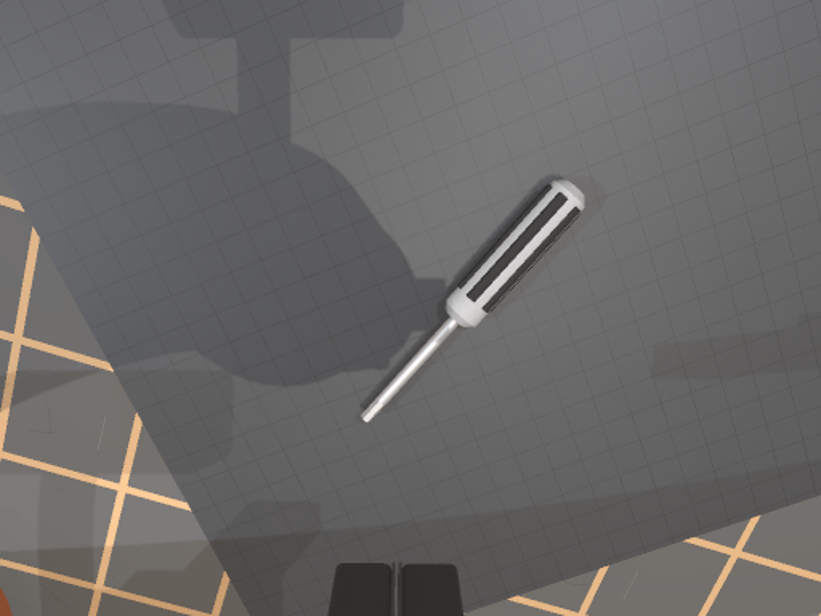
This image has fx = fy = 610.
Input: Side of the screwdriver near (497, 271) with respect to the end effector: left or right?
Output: right
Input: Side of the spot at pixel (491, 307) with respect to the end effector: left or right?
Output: right
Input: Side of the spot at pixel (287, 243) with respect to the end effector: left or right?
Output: left
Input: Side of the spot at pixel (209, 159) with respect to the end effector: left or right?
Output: left
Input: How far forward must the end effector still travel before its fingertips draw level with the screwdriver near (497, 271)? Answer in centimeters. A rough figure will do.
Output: 10 centimeters
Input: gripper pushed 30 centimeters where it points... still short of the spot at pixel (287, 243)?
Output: no
